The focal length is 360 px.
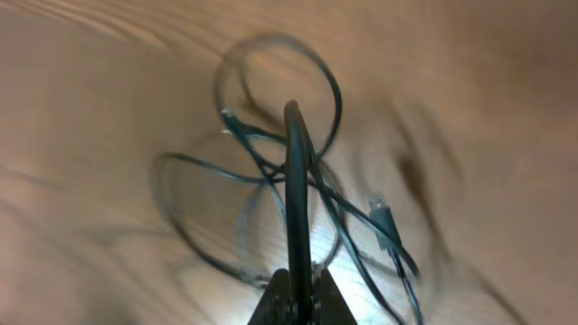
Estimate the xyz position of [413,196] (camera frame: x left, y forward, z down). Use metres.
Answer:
(-0.104, 0.298, 0.028)

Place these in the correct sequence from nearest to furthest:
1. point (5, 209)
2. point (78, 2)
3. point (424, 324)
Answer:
point (424, 324), point (78, 2), point (5, 209)

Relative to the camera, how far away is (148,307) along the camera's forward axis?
1.238ft

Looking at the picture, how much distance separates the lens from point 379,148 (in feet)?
1.006

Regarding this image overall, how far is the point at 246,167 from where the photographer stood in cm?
34.3

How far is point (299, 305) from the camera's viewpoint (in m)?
0.076

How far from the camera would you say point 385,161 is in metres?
0.305

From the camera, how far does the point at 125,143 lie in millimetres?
386

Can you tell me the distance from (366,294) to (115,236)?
0.270 m

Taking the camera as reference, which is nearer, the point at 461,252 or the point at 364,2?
the point at 461,252

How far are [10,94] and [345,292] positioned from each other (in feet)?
1.473

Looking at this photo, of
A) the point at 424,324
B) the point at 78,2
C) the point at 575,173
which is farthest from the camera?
the point at 78,2

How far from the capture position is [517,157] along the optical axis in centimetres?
27.5

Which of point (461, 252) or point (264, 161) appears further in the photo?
point (264, 161)

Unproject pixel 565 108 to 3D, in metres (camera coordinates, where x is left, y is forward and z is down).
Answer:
(-0.206, 0.266, -0.040)

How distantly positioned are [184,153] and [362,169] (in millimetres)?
177

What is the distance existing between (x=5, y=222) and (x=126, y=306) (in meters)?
0.199

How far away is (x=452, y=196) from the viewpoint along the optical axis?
11.39 inches

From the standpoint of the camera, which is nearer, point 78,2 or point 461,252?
point 461,252

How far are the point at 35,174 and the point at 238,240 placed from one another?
0.887 feet

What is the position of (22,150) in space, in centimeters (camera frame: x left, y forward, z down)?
(31.7, 43.0, -1.4)

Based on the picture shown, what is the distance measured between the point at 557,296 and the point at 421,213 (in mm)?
115

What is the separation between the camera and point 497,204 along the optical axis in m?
0.280
